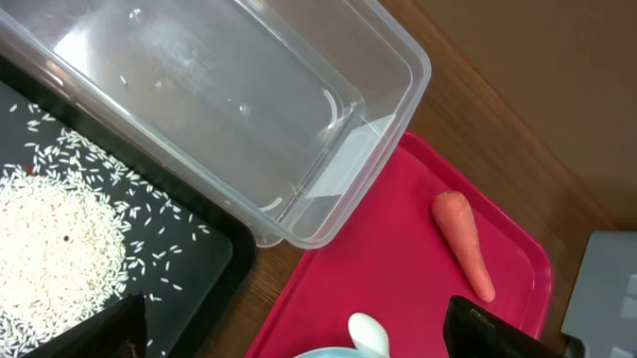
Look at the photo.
How far does the black tray at pixel column 210, row 267 sit from the gripper fingertips?
Options: 47.3 centimetres | 20.5 centimetres | 31.2 centimetres | 71.9 centimetres
20.5 centimetres
Relative to the gripper, how far over to the left or right is the white spoon?
Options: 6.5 centimetres to the left | 6.5 centimetres to the right
6.5 centimetres to the right
Which side would I find the carrot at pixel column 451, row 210 on relative to my fingers, left or right?
Options: right | left
right
is the red tray at pixel column 385, row 274 on the gripper's right side
Options: Yes | No
Yes
From the fingertips, how far forward (along the gripper axis) is the carrot?
Options: 23.4 centimetres | 14.3 centimetres
23.4 centimetres
What vertical jog, in the gripper frame, puts the fingertips in line with the white spoon?
Options: 18.6 centimetres down | 18.6 centimetres up
18.6 centimetres down
